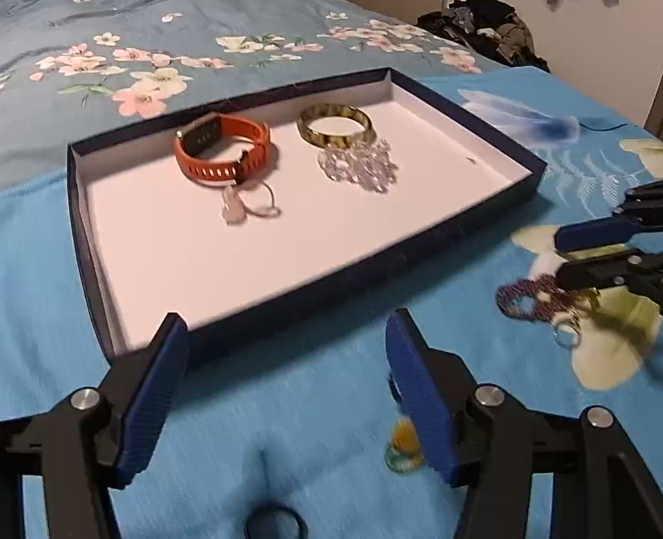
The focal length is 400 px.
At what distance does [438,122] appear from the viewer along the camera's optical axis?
1.087 ft

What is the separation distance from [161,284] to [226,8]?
1.069 meters

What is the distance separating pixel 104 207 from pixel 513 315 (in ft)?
0.858

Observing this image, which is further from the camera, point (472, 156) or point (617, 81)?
point (617, 81)

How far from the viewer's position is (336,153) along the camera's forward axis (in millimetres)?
285

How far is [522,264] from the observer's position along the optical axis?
0.234 meters

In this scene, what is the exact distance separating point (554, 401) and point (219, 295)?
18.1 centimetres

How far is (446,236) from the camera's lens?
221 millimetres

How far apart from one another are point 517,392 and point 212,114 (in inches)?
10.65

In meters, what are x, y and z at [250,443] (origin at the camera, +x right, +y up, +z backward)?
(-0.031, -0.073, -0.153)

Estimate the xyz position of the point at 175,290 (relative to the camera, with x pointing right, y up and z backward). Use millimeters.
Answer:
(-81, -12, -199)

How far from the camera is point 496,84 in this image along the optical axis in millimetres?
437

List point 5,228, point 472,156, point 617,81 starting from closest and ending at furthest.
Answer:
point 5,228 → point 472,156 → point 617,81

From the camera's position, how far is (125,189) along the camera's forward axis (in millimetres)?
248

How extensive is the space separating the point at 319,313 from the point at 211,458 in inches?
3.42

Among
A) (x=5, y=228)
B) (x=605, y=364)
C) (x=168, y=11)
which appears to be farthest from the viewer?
(x=168, y=11)

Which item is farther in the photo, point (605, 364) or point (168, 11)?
point (168, 11)

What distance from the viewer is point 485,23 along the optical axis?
1380 mm

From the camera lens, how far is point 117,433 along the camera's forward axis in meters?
0.068

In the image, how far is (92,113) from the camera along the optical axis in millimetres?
406

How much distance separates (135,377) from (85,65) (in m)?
0.649

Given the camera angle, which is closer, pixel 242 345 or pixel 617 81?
pixel 242 345

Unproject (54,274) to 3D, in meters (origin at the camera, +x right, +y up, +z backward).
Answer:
(-0.159, -0.008, -0.194)
